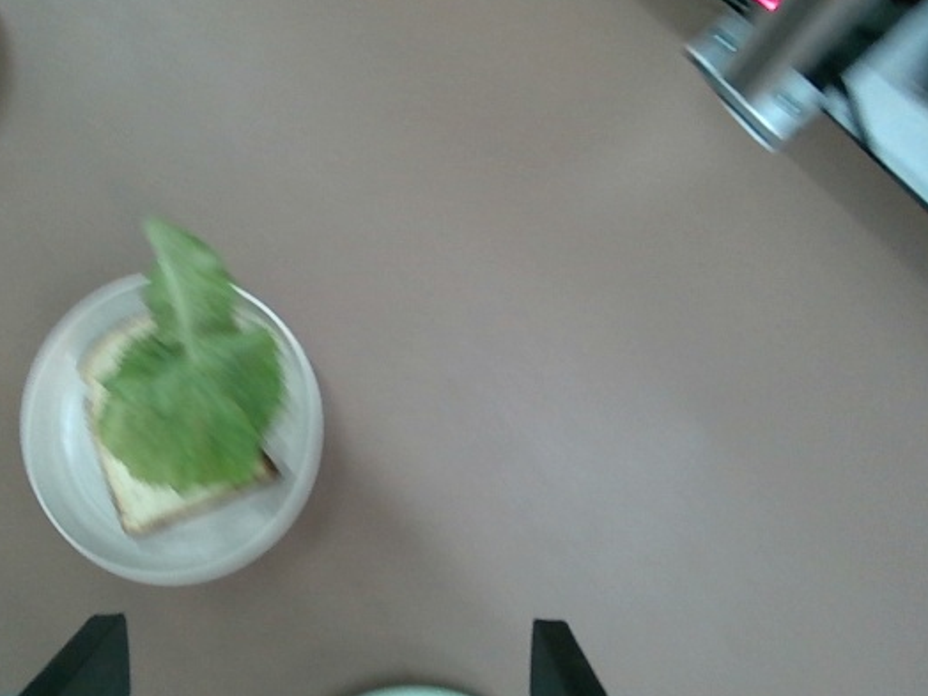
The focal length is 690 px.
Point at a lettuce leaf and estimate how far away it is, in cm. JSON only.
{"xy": [193, 392], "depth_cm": 42.0}
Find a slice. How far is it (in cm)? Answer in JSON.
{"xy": [147, 507], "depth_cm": 44.8}
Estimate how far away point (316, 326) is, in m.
0.466
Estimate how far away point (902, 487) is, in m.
0.423
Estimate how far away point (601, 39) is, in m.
0.466
